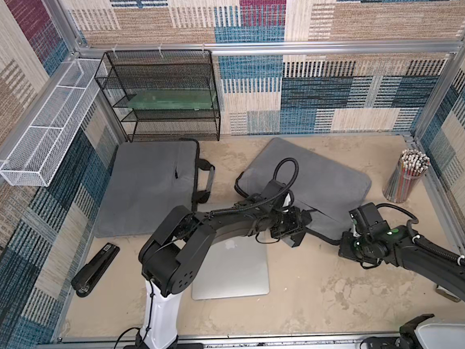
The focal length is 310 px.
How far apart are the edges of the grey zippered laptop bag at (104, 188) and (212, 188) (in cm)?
38.0
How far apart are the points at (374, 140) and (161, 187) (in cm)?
84.0
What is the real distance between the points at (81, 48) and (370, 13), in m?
0.870
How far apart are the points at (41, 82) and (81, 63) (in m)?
0.162
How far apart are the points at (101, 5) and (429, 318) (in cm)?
114.2
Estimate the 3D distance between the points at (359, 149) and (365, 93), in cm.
21.0
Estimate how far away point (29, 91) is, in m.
0.769
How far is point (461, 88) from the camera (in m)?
1.005
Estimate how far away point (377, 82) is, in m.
1.099
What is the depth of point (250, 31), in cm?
93.4
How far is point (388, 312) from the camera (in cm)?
81.9
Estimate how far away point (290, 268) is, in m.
0.903
